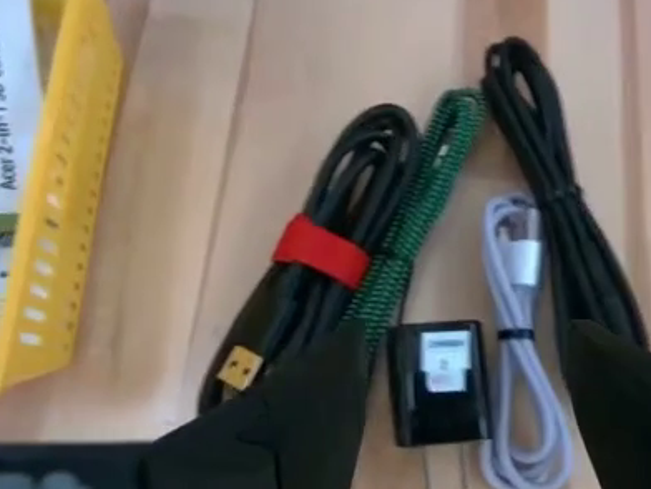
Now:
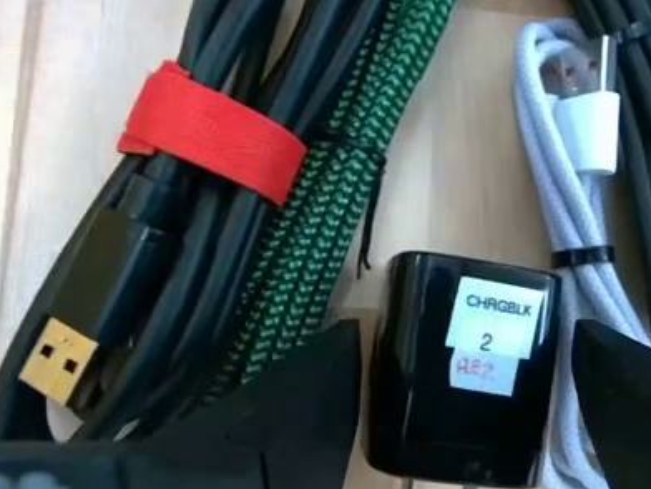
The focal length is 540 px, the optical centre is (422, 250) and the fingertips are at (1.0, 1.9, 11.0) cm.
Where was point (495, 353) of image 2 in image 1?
[450, 370]
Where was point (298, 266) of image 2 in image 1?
[363, 324]
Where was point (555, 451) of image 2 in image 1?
[494, 456]
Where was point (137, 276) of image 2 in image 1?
[282, 325]
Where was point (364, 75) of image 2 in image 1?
[402, 219]
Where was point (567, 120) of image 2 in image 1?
[509, 254]
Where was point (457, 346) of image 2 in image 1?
[428, 370]
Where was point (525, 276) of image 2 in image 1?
[459, 325]
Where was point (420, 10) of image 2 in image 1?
[437, 180]
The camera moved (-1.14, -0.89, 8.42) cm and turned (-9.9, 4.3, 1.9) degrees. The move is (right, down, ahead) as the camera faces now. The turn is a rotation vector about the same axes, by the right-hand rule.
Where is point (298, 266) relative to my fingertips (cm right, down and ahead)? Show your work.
Same point in image 1: (363, 324)
Lens distortion: small
Without the rotation = (363, 324) rotated by (9.9, -4.3, -1.9) degrees = (323, 233)
Disparity in y = 233 - 266 = -33 px
Pixels from centre = 233 - 250 = -17 px
Depth = (focal length × move down - pixels from centre × move ahead) / disparity = (540 × (-0.89) - (-17) × 8.42) / (-33) = (-480.6 - (-143.14)) / (-33) = -337.46 / (-33) = 10.2 cm
Right of the camera = (x - centre x) × depth / focal length = (298 - 422) × 10.2 / 540 = -2.3 cm
Down from the camera = (y - centre y) × depth / focal length = (266 - 250) × 10.2 / 540 = 0.3 cm
Offset = (right, down, depth) - fingertips = (-2.3, 0.3, 10.2) - (1.0, 1.9, 11.0) = (-3.3, -1.6, -0.8) cm
Between the fingers? maybe
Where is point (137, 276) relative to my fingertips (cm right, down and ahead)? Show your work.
Same point in image 1: (282, 325)
Lens distortion: small
Without the rotation = (282, 325) rotated by (9.9, -4.3, -1.9) degrees = (240, 237)
Disparity in x = 240 - 137 = 103 px
Pixels from centre = 240 - 422 = -182 px
Depth = (focal length × move right - pixels from centre × move ahead) / disparity = (540 × (-1.14) - (-182) × 8.42) / 103 = (-615.6 - (-1532.44)) / 103 = 916.84 / 103 = 8.9 cm
Right of the camera = (x - centre x) × depth / focal length = (137 - 422) × 8.9 / 540 = -4.7 cm
Down from the camera = (y - centre y) × depth / focal length = (276 - 250) × 8.9 / 540 = 0.4 cm
Offset = (right, down, depth) - fingertips = (-4.7, 0.4, 8.9) - (1.0, 1.9, 11.0) = (-5.7, -1.5, -2.1) cm
Between the fingers? no
